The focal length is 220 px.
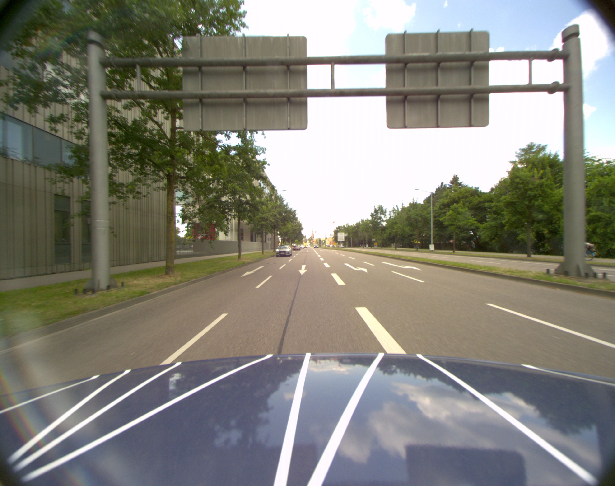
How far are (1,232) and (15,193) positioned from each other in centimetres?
181

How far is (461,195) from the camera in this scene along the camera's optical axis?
125 feet

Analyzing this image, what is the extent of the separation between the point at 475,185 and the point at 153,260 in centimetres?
4844

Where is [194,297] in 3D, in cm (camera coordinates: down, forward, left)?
(174, 722, 383)

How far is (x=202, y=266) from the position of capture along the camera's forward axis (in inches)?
624

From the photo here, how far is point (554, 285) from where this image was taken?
251 inches

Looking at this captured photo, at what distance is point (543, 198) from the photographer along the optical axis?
17716 millimetres

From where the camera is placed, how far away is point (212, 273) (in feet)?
38.1

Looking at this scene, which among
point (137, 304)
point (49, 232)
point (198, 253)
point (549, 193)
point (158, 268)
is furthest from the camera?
point (198, 253)

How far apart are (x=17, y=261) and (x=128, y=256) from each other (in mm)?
5960

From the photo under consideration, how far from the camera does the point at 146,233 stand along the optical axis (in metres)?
17.4

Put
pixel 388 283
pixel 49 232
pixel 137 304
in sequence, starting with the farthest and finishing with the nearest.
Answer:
1. pixel 49 232
2. pixel 388 283
3. pixel 137 304

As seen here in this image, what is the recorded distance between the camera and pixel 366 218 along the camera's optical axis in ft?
226

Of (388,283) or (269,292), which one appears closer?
(269,292)

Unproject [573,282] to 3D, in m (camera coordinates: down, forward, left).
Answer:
(1.09, 6.32, -7.74)

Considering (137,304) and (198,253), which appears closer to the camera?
(137,304)

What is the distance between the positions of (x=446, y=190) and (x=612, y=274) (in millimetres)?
46538

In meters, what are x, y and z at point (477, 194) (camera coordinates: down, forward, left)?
(-8.94, 38.10, -29.83)

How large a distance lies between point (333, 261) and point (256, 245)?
37.1 m

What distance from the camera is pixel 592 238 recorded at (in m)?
20.0

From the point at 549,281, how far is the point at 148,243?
23366 mm

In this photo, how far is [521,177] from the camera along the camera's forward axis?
18.7m

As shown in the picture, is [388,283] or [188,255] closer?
[388,283]
